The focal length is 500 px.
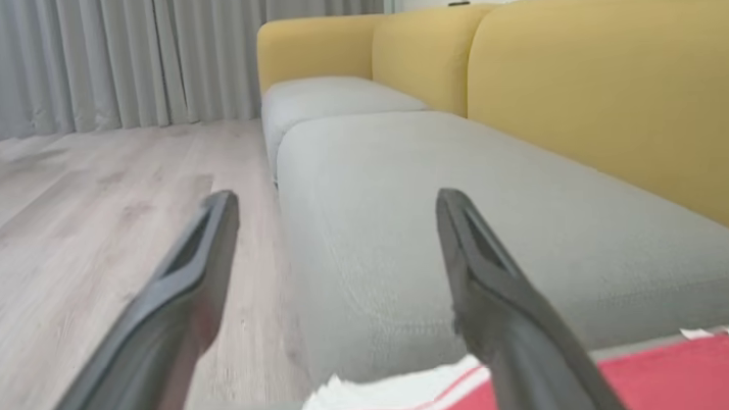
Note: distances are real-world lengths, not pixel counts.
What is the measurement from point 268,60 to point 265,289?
1.77m

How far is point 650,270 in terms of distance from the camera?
22.91 inches

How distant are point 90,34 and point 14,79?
587mm

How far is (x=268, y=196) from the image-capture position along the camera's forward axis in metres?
1.91

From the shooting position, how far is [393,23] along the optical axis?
2.31 metres

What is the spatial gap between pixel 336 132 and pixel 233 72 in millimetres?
2473

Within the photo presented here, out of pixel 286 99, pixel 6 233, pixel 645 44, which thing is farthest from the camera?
pixel 286 99

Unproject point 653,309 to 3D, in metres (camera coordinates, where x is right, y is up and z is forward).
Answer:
(0.311, -0.112, 0.557)

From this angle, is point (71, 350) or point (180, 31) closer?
point (71, 350)

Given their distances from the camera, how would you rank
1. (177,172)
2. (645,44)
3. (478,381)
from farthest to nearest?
(177,172) → (645,44) → (478,381)

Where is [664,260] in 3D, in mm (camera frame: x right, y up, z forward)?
(346, -64, 597)

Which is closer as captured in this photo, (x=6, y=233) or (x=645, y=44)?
(x=645, y=44)

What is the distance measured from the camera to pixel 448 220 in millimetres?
101

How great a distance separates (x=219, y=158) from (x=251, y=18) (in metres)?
1.36

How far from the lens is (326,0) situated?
343.5 centimetres

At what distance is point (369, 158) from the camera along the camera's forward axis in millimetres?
987

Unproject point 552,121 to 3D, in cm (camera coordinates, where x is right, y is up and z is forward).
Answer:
(42.9, 19.2, 115.2)

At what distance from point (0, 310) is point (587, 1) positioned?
60.85 inches

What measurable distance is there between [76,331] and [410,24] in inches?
64.81

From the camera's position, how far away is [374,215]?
72.8 cm

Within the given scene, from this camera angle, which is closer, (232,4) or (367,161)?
(367,161)

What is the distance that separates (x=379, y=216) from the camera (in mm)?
718

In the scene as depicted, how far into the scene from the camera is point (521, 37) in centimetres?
125.0
